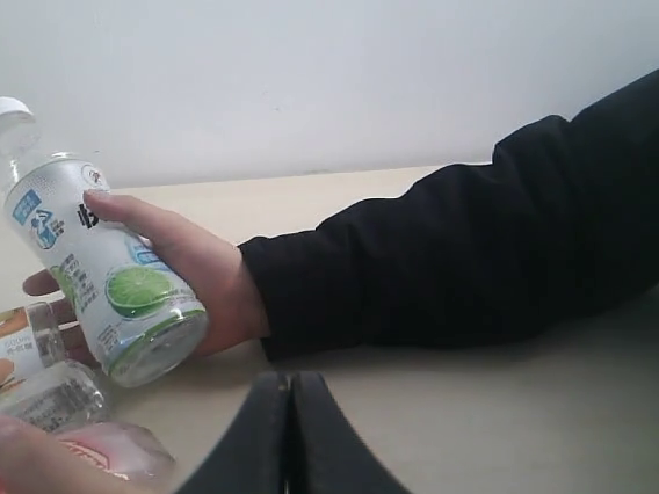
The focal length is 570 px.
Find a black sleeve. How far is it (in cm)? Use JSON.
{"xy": [494, 252], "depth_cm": 34.2}
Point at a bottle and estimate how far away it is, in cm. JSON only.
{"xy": [142, 318], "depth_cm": 28.3}
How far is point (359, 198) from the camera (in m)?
0.633
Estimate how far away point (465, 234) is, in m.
0.342
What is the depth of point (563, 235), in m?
0.336
